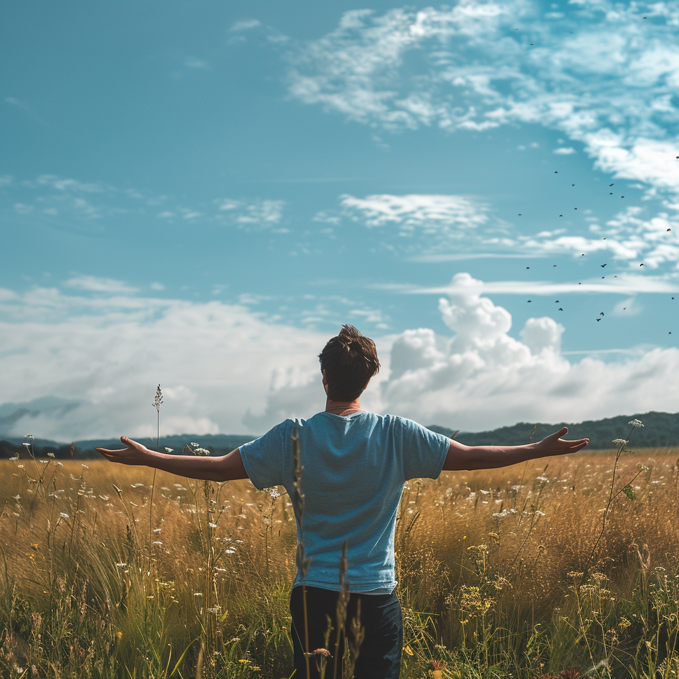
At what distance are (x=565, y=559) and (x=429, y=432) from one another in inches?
131

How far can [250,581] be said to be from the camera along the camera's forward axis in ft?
14.8

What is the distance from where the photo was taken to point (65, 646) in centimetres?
365

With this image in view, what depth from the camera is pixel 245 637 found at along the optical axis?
13.1 feet

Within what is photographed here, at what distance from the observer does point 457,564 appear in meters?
4.92

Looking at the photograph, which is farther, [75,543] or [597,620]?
[75,543]

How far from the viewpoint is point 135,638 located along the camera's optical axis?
11.8ft

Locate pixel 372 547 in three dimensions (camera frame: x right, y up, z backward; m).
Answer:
(0.15, -0.94, -2.48)

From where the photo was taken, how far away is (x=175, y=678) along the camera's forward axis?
141 inches

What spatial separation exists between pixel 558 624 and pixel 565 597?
51cm

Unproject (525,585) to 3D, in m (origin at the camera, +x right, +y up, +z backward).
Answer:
(1.54, -2.04, -4.55)

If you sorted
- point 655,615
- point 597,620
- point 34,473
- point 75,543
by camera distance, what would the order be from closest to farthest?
point 597,620 → point 655,615 → point 75,543 → point 34,473

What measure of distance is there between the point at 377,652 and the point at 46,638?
9.16 ft

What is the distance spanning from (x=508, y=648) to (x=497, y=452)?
80.4 inches

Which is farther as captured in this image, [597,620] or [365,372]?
[597,620]

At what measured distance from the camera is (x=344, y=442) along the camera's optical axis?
8.13 feet

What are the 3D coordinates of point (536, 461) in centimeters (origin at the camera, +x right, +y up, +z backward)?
(503, -313, -1405)

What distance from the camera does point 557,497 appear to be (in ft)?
22.7

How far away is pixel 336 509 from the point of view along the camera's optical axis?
2.47 m

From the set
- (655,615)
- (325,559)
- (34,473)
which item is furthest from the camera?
(34,473)

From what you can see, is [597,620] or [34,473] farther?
[34,473]

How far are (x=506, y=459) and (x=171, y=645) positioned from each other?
259cm

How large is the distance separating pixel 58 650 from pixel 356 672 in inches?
70.3
